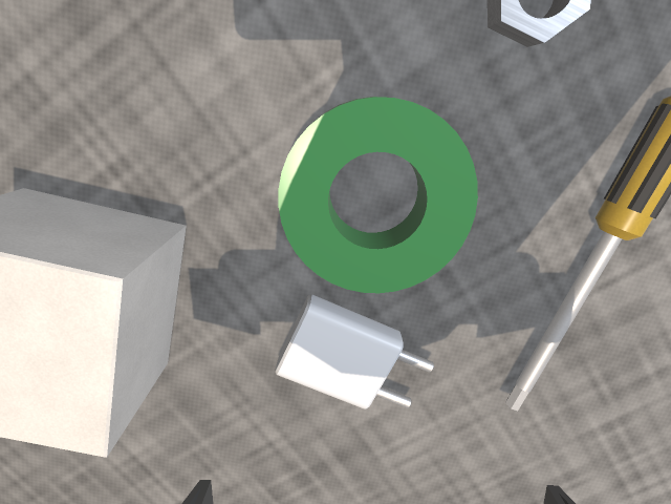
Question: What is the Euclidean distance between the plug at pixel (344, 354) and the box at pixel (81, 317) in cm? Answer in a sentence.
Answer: Measured in 3D, the distance from the plug at pixel (344, 354) to the box at pixel (81, 317) is 8.9 cm.

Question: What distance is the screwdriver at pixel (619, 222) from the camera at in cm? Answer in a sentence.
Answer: From the lens, the screwdriver at pixel (619, 222) is about 15.1 cm away.

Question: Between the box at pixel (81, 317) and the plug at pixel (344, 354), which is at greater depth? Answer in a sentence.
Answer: Between the box at pixel (81, 317) and the plug at pixel (344, 354), the more distant from the lens is the plug.

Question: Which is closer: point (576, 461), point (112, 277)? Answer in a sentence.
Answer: Between point (576, 461) and point (112, 277), the one more in the foreground is point (112, 277).

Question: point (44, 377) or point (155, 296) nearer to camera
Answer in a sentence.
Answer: In the comparison between point (44, 377) and point (155, 296), the closer to the camera is point (44, 377).

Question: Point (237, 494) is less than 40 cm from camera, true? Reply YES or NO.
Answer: YES

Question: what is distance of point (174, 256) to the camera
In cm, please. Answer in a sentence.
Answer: From the viewpoint of this photo, point (174, 256) is 16.2 cm away.

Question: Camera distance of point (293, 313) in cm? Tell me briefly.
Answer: Point (293, 313) is at a depth of 18.0 cm.

